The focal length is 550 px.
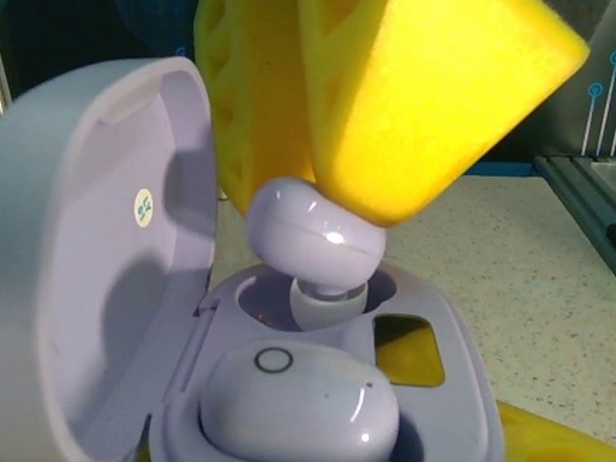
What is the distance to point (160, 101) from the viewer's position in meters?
0.077

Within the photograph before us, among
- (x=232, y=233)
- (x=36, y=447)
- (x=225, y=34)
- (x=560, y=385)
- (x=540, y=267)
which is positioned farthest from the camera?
(x=232, y=233)

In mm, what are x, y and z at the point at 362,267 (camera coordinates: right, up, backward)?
(8, -5, -76)

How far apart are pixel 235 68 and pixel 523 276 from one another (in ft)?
1.321

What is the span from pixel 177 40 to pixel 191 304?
0.676 metres

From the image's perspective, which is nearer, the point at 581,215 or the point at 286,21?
the point at 286,21

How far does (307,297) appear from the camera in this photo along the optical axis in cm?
8.5

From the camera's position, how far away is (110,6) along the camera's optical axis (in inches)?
27.04

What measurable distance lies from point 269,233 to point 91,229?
0.88 inches

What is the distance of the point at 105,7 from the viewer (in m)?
0.688

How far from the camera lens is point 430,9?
0.217 ft

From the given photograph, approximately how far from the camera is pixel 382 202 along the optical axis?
0.250 ft

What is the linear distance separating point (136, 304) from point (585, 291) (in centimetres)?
42.5

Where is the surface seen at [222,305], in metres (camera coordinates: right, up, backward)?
(-0.012, -0.011, -0.078)

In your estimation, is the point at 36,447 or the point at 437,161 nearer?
the point at 36,447

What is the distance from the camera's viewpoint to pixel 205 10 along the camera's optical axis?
0.113 m

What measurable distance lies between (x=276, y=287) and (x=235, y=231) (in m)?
0.452

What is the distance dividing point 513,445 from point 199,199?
0.193 ft

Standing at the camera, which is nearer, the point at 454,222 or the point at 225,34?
the point at 225,34

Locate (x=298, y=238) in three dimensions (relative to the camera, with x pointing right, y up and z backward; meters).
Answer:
(-0.001, -0.001, -0.073)

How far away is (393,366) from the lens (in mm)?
64

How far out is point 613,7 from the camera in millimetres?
613

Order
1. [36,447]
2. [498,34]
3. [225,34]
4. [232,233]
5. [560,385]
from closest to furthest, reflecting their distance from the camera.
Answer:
1. [36,447]
2. [498,34]
3. [225,34]
4. [560,385]
5. [232,233]
